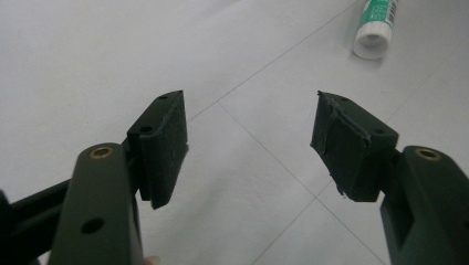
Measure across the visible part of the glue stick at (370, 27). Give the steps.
Real span ≈ 2.4 cm
Endpoints: (359, 25), (391, 31)
Apparent span = √((391 − 359)² + (31 − 25)²) = 33 px
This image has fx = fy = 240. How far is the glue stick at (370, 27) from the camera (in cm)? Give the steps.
Distance from the camera = focal length × real span ÷ apparent span = 240 × 2.4 ÷ 33 = 17.5 cm
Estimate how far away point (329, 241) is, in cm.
13.3
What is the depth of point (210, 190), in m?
0.15
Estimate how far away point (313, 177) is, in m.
0.15
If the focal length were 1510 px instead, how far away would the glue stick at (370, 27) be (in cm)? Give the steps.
Distance from the camera = focal length × real span ÷ apparent span = 1510 × 2.4 ÷ 33 = 109.8 cm
